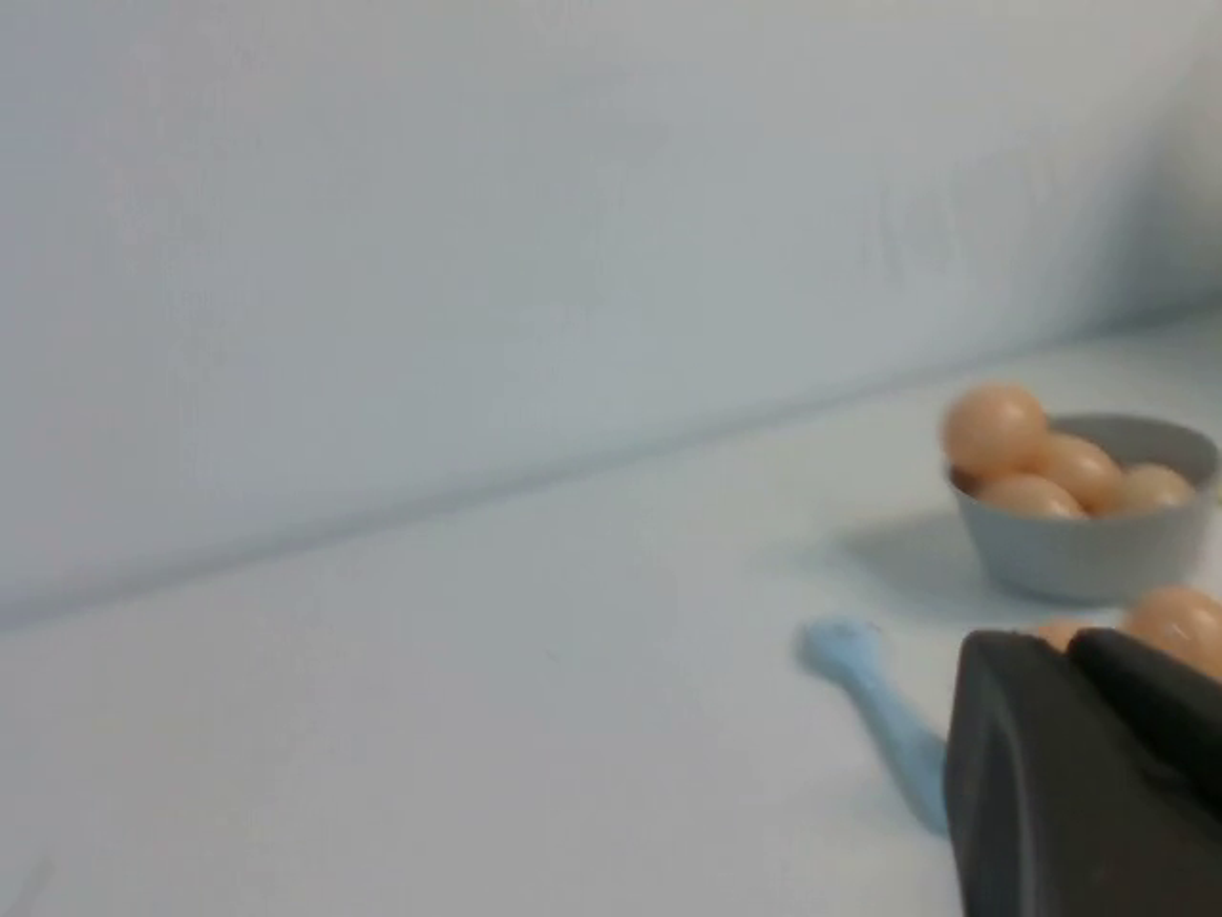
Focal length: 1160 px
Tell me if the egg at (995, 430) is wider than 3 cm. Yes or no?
Yes
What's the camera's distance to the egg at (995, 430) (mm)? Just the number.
547
